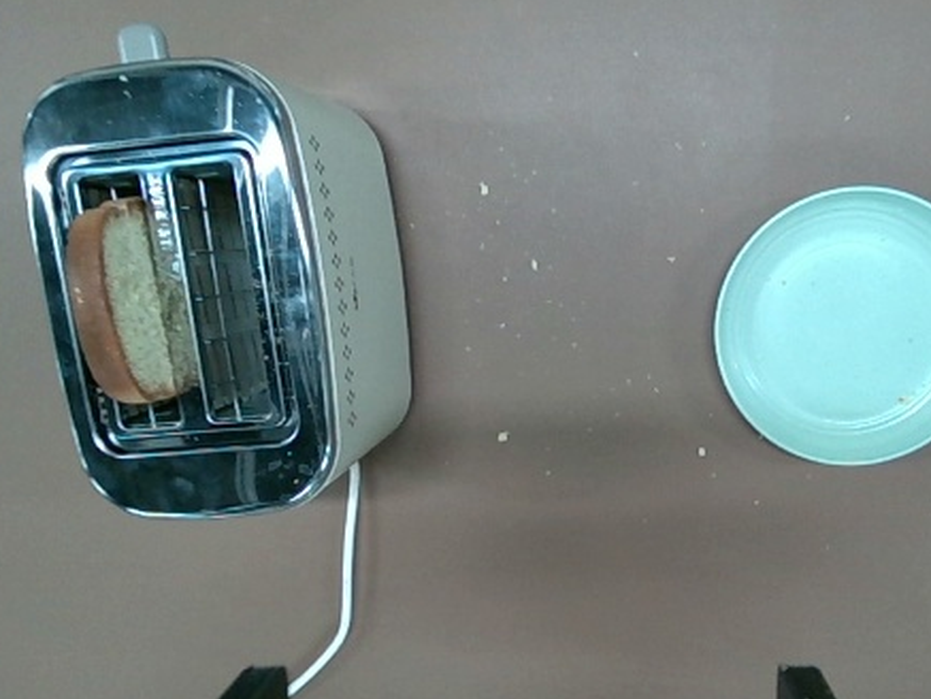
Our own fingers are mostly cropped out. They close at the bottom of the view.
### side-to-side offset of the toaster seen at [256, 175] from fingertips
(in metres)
Left 0.162 meters

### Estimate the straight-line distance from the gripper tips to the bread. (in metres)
0.344 meters

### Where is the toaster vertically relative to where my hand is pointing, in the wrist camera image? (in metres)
Up 0.140 meters

